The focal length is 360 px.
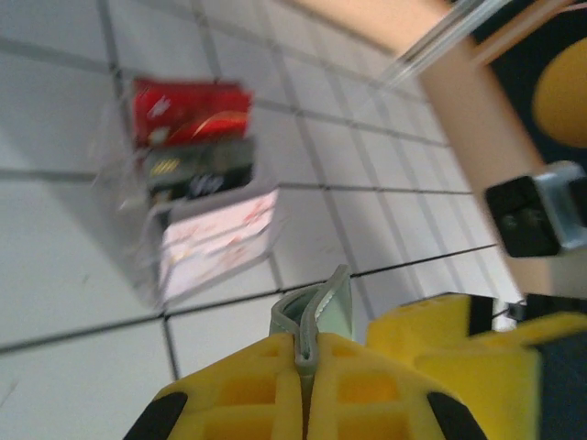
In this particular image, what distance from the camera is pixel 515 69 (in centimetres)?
65.4

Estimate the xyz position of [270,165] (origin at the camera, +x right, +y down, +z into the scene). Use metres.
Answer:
(-0.021, -0.055, 0.356)

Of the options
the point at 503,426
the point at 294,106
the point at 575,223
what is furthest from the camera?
the point at 294,106

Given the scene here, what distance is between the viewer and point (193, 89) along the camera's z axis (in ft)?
0.74

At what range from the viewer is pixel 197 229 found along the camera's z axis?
22.2 cm

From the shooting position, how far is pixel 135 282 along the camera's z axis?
231mm

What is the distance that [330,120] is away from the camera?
461mm

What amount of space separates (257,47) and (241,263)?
0.927ft

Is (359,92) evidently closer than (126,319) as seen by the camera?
No

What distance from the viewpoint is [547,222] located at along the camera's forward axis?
173 millimetres

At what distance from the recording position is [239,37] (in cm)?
41.3

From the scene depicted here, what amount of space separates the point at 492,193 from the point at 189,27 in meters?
0.33

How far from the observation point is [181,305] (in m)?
0.24

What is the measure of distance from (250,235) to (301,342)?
187 mm

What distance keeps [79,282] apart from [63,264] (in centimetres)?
1.4

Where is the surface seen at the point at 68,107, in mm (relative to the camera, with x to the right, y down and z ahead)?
(-156, -80, 252)

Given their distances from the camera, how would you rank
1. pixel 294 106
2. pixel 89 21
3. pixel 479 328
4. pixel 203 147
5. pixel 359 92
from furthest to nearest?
pixel 359 92 > pixel 294 106 > pixel 89 21 > pixel 203 147 > pixel 479 328

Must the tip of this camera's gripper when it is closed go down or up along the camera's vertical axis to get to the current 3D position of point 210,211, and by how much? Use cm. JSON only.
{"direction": "up", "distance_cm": 4.1}

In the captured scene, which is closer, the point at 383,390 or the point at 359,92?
the point at 383,390

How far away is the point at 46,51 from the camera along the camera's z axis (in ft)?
0.85

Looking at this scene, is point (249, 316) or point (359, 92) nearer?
point (249, 316)

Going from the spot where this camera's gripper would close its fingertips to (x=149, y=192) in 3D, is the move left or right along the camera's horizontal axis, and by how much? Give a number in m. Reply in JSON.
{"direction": "left", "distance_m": 0.084}

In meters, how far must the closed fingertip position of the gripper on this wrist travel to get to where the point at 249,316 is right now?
0.18

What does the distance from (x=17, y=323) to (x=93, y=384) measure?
5.0 centimetres

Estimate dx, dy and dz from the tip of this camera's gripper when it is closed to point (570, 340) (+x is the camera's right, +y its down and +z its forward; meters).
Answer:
(0.083, 0.002, 0.016)

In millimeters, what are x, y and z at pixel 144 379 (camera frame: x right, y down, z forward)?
(-86, 93, 211)

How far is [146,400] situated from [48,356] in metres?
0.06
